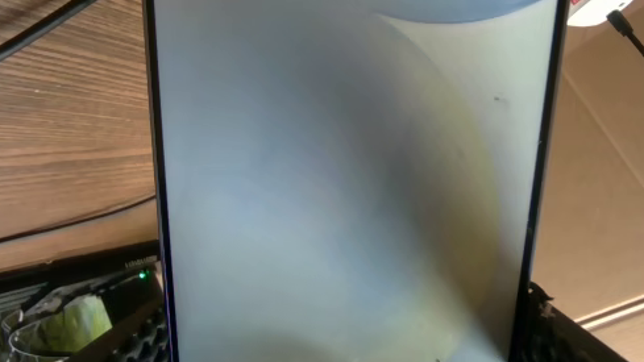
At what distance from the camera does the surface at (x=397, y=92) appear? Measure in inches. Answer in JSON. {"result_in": 3.0}
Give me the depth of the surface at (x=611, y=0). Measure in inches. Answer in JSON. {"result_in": 13.1}
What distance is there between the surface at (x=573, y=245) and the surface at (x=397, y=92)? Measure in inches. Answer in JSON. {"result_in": 32.6}
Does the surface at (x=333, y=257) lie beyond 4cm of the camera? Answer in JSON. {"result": true}
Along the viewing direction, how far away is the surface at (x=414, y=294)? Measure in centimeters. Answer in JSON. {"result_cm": 8.6}
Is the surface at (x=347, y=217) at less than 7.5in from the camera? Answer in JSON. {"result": true}
